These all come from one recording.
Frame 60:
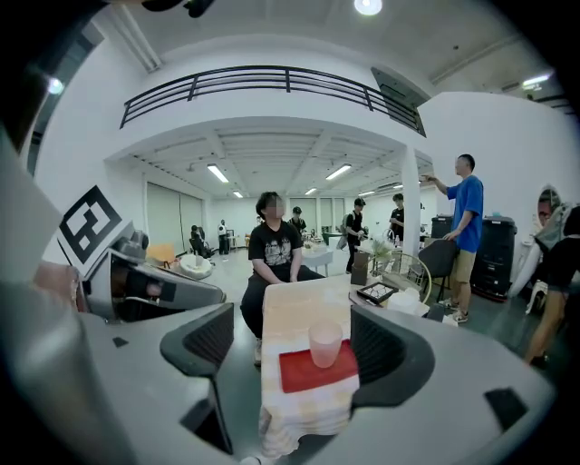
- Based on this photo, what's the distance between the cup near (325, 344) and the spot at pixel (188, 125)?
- 2.37 metres
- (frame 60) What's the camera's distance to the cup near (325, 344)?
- 0.23 metres
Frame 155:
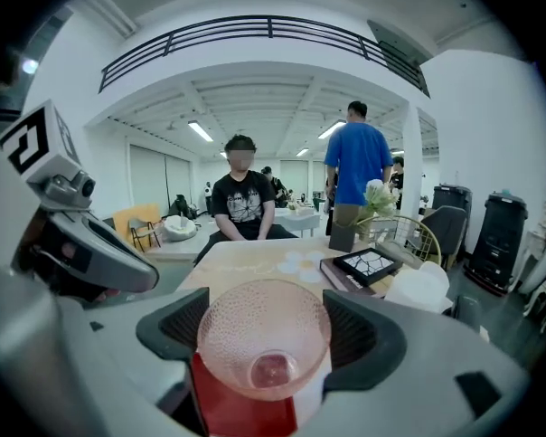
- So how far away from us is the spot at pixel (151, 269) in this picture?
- 0.09 metres
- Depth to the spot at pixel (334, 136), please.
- 1.00 metres
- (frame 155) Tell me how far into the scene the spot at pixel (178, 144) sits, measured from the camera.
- 3.54 metres
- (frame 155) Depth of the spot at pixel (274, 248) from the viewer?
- 0.49 metres
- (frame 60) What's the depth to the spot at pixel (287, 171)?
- 3.84 metres
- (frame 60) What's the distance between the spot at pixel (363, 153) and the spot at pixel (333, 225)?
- 3.18 metres
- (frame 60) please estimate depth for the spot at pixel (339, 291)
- 0.61 metres
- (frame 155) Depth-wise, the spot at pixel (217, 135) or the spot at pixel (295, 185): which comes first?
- the spot at pixel (217, 135)
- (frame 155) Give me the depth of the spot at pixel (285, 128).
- 3.32 metres
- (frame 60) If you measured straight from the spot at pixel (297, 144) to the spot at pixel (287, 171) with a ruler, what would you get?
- 1.40 metres
